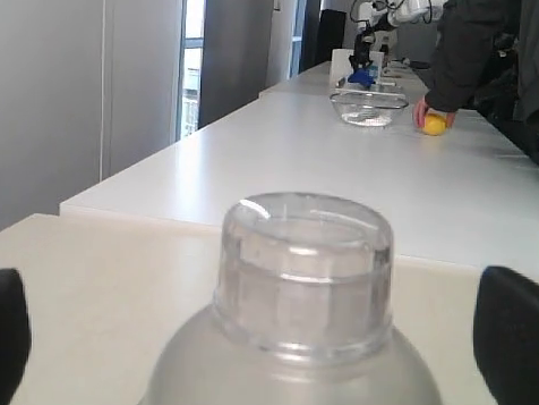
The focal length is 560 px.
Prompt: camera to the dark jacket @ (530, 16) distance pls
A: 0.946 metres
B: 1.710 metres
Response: A: 0.946 metres

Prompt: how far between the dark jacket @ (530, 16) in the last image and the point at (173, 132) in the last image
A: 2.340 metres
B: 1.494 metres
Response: B: 1.494 metres

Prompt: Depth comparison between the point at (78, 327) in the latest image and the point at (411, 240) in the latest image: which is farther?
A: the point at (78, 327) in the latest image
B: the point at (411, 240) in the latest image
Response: B: the point at (411, 240) in the latest image

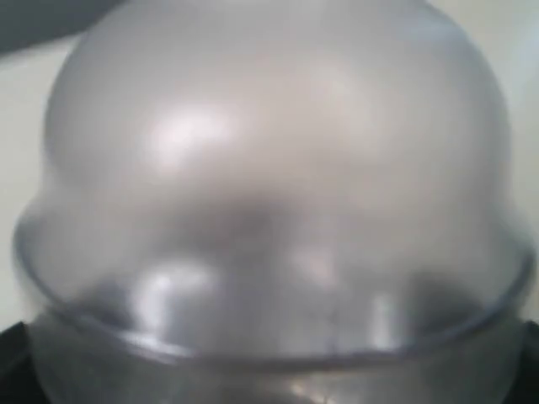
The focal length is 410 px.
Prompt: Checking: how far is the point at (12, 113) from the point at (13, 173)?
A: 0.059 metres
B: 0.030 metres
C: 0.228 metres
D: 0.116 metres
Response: D: 0.116 metres

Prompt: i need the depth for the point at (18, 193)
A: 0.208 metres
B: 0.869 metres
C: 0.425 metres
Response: C: 0.425 metres

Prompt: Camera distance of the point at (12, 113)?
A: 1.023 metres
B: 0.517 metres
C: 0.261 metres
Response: B: 0.517 metres

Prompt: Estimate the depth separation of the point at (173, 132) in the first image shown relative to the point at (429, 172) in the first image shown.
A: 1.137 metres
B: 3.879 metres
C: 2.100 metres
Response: A: 1.137 metres

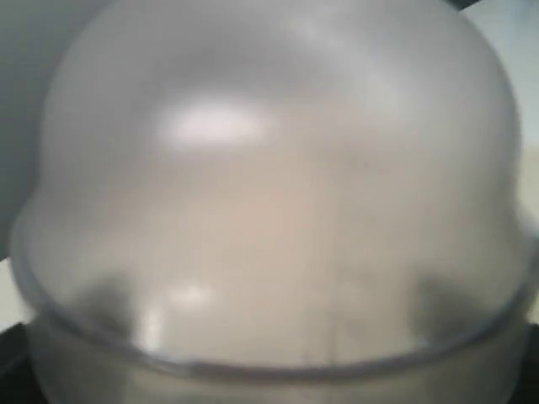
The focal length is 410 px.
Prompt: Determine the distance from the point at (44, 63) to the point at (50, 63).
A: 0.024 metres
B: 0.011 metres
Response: B: 0.011 metres

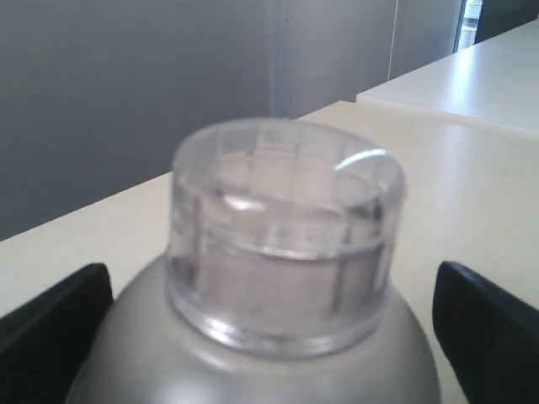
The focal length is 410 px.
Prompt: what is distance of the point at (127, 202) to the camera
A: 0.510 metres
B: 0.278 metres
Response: A: 0.510 metres

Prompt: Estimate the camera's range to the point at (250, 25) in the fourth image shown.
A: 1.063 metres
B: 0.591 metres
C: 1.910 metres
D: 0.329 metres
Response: A: 1.063 metres

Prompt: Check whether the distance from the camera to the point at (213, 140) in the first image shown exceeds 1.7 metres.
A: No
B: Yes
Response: A: No

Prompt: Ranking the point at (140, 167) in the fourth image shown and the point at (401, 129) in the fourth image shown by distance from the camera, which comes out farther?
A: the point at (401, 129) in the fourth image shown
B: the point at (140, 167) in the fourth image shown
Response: B: the point at (140, 167) in the fourth image shown

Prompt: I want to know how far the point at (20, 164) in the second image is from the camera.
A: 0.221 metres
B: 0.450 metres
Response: B: 0.450 metres

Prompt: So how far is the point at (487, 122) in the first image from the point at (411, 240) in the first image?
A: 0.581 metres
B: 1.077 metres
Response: B: 1.077 metres

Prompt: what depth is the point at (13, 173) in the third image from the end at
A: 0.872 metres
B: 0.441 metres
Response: B: 0.441 metres

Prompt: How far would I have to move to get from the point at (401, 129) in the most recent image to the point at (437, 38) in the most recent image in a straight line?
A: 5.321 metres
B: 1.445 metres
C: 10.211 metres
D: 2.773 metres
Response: B: 1.445 metres

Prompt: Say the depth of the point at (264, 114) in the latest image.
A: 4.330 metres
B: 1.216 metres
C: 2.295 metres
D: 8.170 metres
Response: B: 1.216 metres

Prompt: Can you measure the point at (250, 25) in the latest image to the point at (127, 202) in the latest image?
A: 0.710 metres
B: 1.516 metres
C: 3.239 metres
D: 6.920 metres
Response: A: 0.710 metres

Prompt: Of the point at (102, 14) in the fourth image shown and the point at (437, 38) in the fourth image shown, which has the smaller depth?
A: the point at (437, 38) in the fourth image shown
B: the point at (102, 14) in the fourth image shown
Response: B: the point at (102, 14) in the fourth image shown

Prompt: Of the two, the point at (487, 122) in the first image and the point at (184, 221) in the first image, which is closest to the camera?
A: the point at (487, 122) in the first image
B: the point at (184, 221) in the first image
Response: B: the point at (184, 221) in the first image

